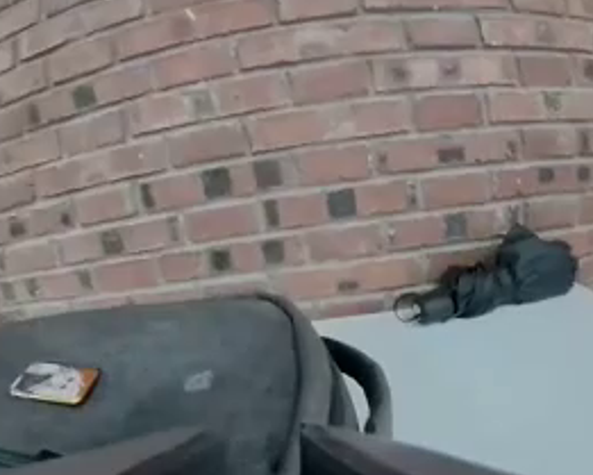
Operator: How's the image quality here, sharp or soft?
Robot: It's evenly lit but a bit soft and blurry.
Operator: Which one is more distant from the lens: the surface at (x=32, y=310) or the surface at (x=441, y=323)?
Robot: Seen from the camera, of the surface at (x=32, y=310) and the surface at (x=441, y=323) the further one is the surface at (x=32, y=310).
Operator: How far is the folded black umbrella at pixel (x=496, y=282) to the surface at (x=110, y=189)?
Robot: Measured point to point, the folded black umbrella at pixel (x=496, y=282) and the surface at (x=110, y=189) are 591 millimetres apart.
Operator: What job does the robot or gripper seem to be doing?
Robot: Unclear, maybe handling items on or near the bag
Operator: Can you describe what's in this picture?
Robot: A dark grey bag with a small card-like item on it sits beside a folded black umbrella on a white surface, in front of a red brick wall.
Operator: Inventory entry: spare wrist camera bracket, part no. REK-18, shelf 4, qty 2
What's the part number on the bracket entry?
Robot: REK-18
